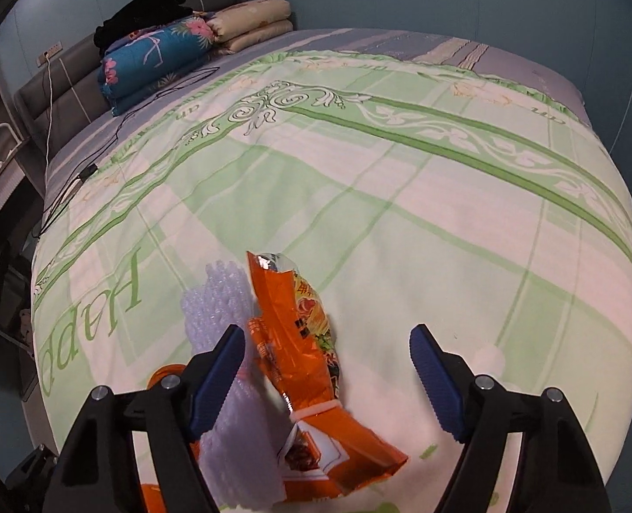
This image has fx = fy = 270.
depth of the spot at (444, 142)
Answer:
about 255 mm
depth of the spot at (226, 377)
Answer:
about 88 mm
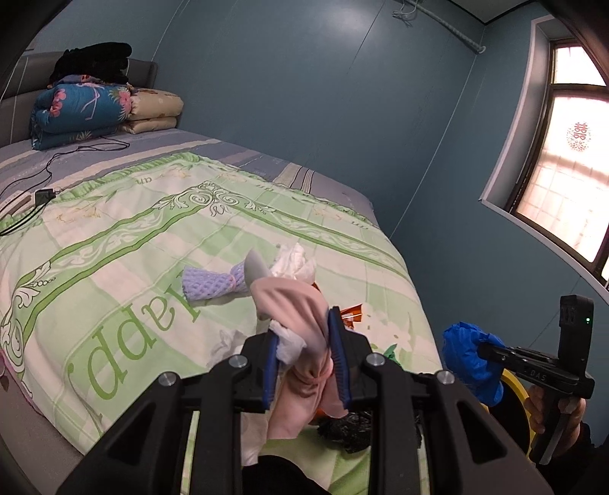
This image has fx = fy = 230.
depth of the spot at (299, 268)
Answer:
about 139 mm
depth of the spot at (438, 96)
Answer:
about 1244 mm
